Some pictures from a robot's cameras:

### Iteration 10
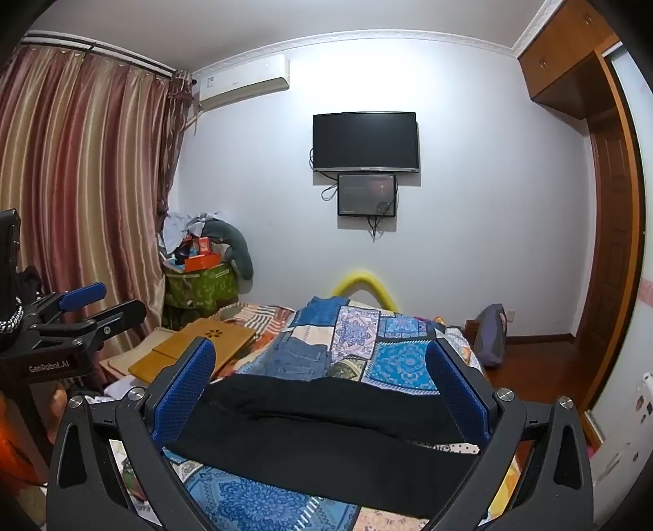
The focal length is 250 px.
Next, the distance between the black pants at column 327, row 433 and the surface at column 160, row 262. 183.4cm.
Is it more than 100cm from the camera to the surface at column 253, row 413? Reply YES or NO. NO.

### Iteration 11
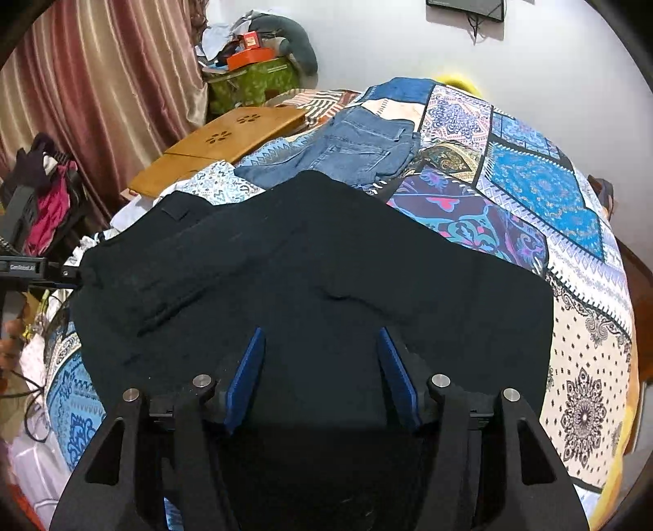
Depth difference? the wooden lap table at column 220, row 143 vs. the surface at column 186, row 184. 23.3cm.
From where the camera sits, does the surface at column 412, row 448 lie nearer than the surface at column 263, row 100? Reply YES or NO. YES.
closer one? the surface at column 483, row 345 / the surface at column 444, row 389 The surface at column 444, row 389.
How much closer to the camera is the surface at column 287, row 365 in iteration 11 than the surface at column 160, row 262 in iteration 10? 157.7cm.
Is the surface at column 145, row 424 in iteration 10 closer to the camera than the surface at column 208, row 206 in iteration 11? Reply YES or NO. YES.
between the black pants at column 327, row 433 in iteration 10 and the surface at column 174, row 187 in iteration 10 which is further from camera The surface at column 174, row 187 in iteration 10.
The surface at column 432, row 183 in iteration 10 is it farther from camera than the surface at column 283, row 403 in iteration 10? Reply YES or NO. YES.
